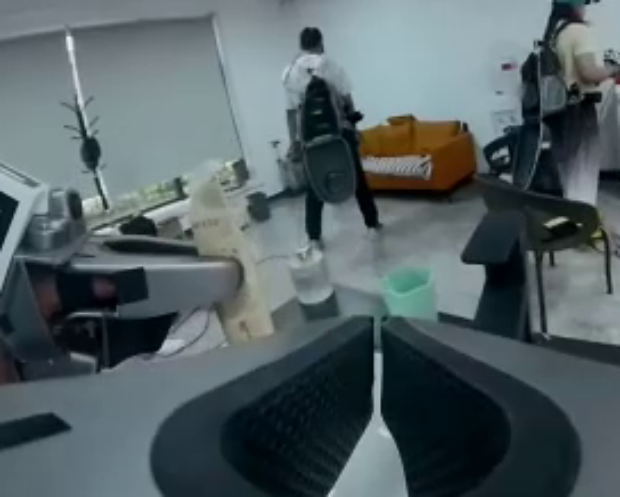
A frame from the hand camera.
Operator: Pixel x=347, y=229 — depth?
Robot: 2.96 metres
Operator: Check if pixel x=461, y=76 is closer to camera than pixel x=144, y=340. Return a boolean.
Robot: false
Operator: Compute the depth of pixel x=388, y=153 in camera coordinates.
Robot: 3.40 metres
